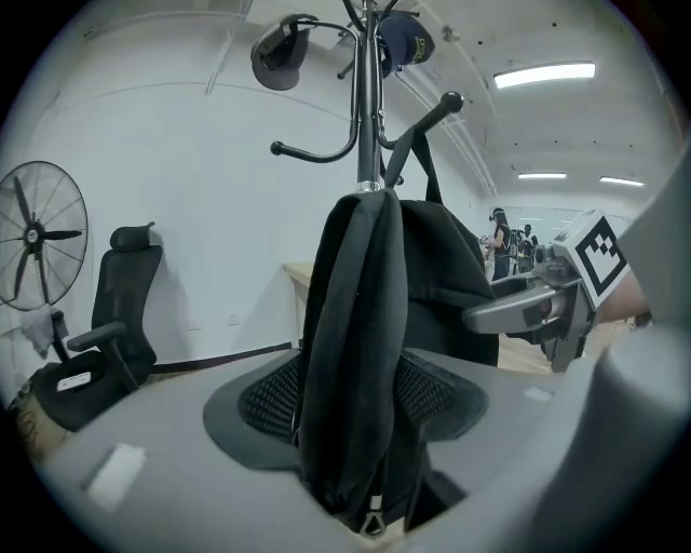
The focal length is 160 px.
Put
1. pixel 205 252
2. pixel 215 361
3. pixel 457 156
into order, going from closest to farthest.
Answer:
1. pixel 205 252
2. pixel 215 361
3. pixel 457 156

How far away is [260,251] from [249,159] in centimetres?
64.8

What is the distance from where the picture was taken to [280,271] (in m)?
1.15

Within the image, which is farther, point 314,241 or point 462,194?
point 462,194

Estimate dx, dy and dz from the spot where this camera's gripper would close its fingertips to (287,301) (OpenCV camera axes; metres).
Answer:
(-0.482, 0.185, 1.110)

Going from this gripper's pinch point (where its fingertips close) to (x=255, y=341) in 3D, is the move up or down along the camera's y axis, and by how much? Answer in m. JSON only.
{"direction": "down", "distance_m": 0.493}

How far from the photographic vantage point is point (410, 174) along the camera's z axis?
1.84 metres

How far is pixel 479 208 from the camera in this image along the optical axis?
4.08 metres

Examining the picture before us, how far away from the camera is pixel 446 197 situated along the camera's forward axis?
253.7 centimetres

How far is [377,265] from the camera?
0.298ft

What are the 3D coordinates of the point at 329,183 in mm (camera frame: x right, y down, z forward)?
(-153, -741, 1257)

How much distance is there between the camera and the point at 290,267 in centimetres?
105.3

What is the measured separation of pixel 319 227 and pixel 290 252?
0.997 feet

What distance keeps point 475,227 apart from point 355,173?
447.2 centimetres

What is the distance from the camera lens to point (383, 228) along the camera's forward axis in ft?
0.31

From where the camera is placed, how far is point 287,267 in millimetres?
1089

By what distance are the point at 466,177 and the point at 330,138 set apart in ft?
12.48

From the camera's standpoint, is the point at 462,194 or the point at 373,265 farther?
the point at 462,194

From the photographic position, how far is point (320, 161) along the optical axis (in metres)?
0.20

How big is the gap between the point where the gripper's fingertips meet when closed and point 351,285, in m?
0.05

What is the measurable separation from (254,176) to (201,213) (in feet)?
1.38

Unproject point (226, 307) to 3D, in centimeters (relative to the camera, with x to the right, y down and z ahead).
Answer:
(-84.0, 24.7, 95.5)

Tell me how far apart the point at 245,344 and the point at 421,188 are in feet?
8.77

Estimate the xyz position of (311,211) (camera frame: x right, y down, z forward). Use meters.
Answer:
(-0.286, -0.474, 1.213)

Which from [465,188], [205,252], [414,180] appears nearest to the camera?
[205,252]

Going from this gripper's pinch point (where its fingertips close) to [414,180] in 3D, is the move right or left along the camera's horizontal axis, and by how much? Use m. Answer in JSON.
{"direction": "right", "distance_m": 0.861}

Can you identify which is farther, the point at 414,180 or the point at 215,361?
the point at 414,180
